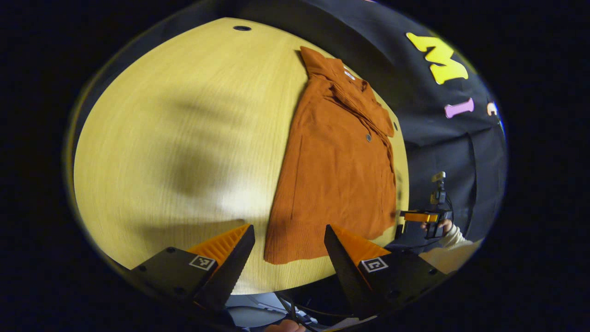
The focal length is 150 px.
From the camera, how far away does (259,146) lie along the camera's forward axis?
180 mm

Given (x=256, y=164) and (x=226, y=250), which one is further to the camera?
(x=256, y=164)

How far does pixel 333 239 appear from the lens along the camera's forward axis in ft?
0.38

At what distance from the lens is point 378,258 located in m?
0.06

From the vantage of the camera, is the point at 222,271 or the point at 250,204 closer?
the point at 222,271

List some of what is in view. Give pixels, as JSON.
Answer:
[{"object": "rust-orange garment", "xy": [338, 171]}]

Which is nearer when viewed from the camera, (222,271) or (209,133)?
(222,271)

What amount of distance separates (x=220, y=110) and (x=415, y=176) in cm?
89.3

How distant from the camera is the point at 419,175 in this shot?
0.57 meters

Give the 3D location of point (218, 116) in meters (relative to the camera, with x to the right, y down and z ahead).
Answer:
(-0.092, -0.072, 0.152)

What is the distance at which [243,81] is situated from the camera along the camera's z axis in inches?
6.76

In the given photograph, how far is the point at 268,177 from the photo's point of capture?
18.4 centimetres

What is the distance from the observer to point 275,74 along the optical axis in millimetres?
203

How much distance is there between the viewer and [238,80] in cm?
16.7

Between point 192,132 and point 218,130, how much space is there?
0.105ft

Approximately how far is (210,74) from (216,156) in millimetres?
139

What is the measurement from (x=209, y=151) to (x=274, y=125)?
0.318ft

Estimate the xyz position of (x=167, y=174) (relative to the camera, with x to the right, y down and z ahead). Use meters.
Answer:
(-0.136, 0.006, 0.115)
